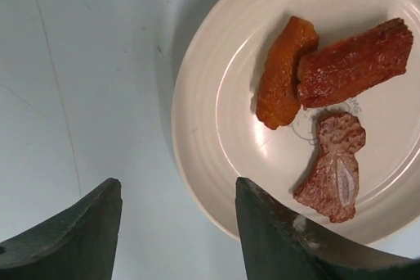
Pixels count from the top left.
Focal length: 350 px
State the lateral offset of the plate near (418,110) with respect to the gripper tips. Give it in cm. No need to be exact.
16 centimetres right
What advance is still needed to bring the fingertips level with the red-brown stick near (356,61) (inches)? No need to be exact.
3 inches
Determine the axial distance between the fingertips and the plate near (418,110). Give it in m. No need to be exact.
0.09 metres
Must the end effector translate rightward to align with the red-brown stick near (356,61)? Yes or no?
yes
